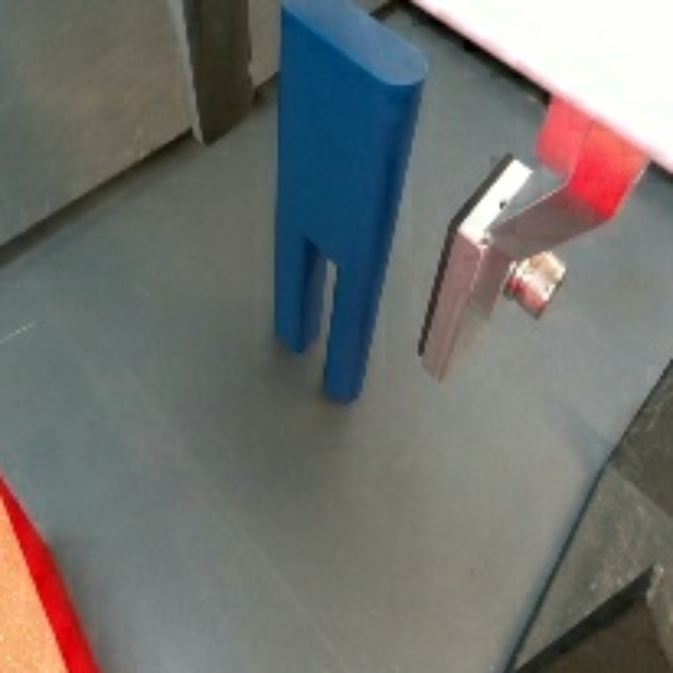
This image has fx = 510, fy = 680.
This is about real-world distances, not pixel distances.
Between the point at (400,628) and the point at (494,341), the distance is 9.7 centimeters.
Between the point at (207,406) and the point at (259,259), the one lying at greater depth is the point at (259,259).
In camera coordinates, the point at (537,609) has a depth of 16.0 centimeters.
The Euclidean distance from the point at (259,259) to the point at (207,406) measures 5.8 centimeters.
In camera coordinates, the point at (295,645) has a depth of 15.0 centimeters.
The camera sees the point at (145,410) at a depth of 17.8 centimeters.
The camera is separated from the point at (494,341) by 21.2 centimeters.
